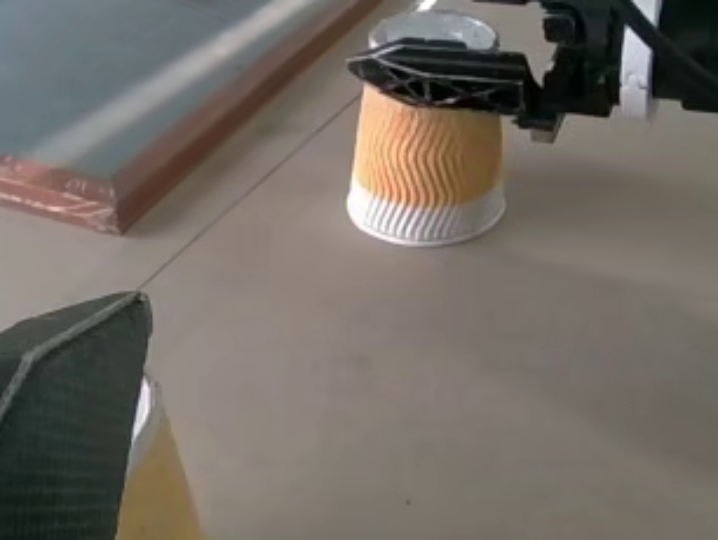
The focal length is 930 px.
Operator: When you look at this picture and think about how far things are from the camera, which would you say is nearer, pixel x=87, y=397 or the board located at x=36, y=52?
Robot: pixel x=87, y=397
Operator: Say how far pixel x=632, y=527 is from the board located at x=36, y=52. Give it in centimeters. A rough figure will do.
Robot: 45
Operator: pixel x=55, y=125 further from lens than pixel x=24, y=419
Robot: yes
